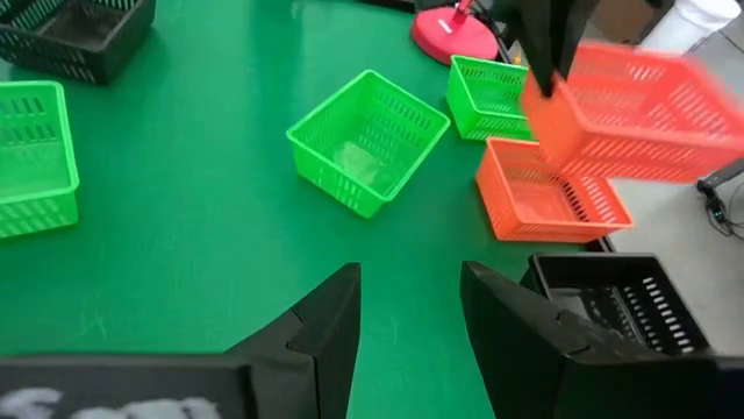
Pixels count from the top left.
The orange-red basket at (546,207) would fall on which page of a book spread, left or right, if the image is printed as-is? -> Right.
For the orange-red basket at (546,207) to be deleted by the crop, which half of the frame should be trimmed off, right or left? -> Right.
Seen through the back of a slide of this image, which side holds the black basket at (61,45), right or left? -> Right.
